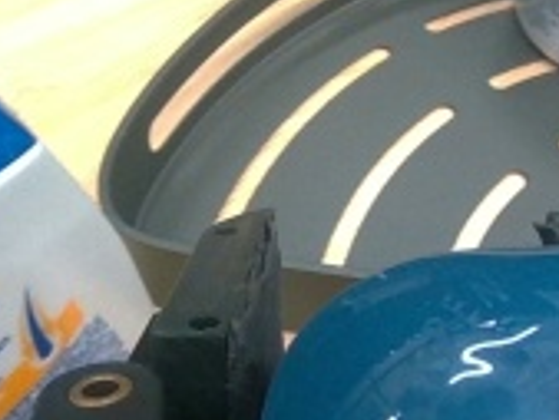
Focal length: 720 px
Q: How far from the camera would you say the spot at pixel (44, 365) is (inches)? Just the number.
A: 5.0
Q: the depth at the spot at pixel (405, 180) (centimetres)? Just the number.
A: 26.2
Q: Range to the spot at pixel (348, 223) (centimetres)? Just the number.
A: 25.3
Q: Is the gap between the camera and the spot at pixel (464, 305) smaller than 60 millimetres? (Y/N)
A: N
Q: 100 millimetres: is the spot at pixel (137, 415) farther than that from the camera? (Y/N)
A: N
